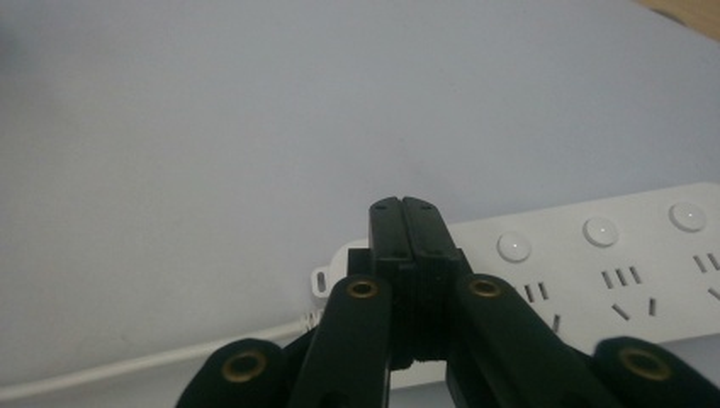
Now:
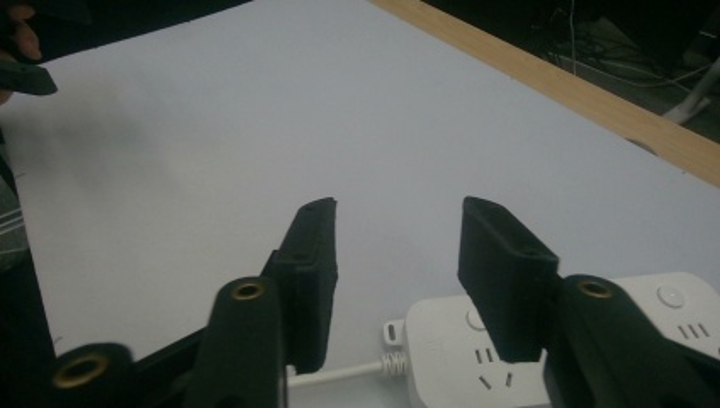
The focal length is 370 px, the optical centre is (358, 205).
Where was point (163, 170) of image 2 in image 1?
[50, 94]
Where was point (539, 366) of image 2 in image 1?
hidden
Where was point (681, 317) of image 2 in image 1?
[699, 243]
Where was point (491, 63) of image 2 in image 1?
out of view
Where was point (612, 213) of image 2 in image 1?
[619, 108]
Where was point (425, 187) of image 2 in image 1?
[376, 91]
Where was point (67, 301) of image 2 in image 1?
out of view
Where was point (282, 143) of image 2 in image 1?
[198, 47]
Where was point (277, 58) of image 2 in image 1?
out of view
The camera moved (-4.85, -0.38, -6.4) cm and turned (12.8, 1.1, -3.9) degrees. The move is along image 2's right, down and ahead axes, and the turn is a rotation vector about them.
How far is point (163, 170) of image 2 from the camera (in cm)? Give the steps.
Match in image 1: (50, 94)
Lens distortion: small
Without the rotation = (50, 94) rotated by (-12.8, -1.1, 3.9) degrees = (58, 159)
Disparity in x = 58 − 163 = -105 px
Pixels from centre = 58 − 358 = -300 px
Depth = (focal length × move right − pixels from centre × move ahead) / disparity = (370 × (-4.85) − (-300) × (-6.4)) / (-105) = (-1794.5 − 1920) / (-105) = -3714.5 / (-105) = 35.4 cm
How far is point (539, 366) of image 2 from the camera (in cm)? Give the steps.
Match in image 1: hidden, so can't triangulate
Estimated depth ≈ 20.0 cm
